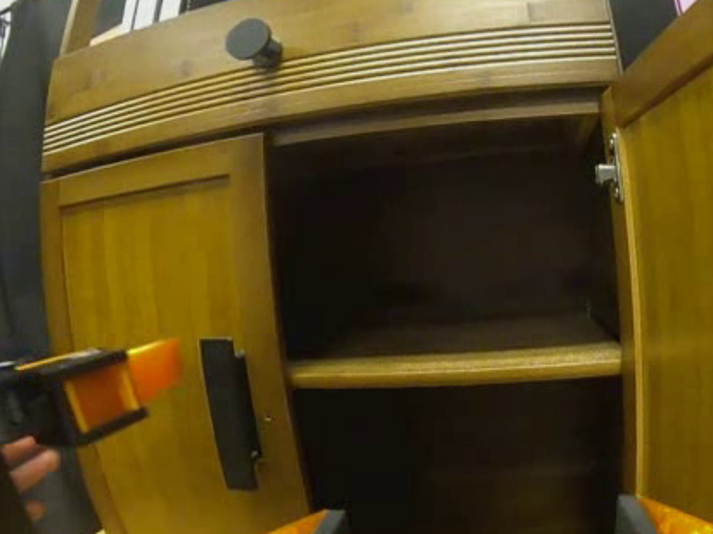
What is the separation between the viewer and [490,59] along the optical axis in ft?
1.326

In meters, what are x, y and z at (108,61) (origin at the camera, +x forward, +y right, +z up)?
(0.513, -0.274, 0.243)

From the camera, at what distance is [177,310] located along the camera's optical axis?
49.0cm

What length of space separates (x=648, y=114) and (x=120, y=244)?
46.8 centimetres

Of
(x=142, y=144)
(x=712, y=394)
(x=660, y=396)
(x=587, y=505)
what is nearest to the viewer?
(x=712, y=394)

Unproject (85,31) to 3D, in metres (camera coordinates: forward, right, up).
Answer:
(0.577, -0.354, 0.326)

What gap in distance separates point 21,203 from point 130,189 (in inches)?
32.27

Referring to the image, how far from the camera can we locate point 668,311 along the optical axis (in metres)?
0.300

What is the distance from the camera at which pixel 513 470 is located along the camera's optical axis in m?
0.798

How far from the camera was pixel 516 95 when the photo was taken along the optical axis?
1.333ft

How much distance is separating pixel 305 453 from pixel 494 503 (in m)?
0.383

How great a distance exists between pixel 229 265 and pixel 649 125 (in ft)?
1.155

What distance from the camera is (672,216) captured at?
0.923 ft

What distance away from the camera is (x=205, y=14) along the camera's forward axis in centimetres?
48.5

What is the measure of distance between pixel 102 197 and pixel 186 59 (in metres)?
0.170

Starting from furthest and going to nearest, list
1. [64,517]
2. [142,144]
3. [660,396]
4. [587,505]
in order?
[64,517], [587,505], [142,144], [660,396]

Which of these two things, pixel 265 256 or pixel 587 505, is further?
pixel 587 505

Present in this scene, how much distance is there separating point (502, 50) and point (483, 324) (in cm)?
37.6

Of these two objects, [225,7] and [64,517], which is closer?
[225,7]

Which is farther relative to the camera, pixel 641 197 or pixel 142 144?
pixel 142 144

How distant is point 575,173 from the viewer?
2.389 ft

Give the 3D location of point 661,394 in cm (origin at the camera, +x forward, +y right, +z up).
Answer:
(31.9, 20.0, -9.8)

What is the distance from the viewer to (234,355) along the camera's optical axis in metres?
0.436
